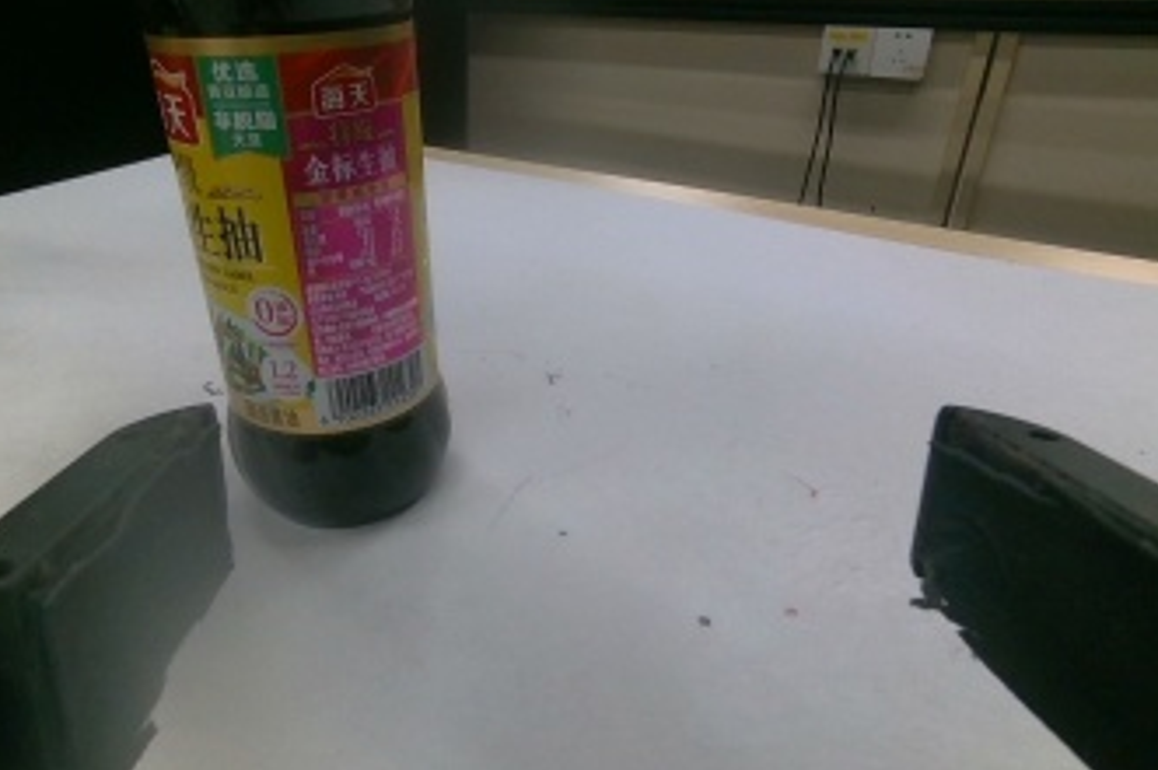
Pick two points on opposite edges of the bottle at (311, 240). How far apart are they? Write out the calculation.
Physical size ≈ 5.5 cm
Edge pixels: (198, 249), (425, 233)
Size in the image = sqrt((425 - 198)^2 + (249 - 233)^2) = 228 px
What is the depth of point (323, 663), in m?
0.180
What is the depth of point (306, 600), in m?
0.198
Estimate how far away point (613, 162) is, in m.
1.680
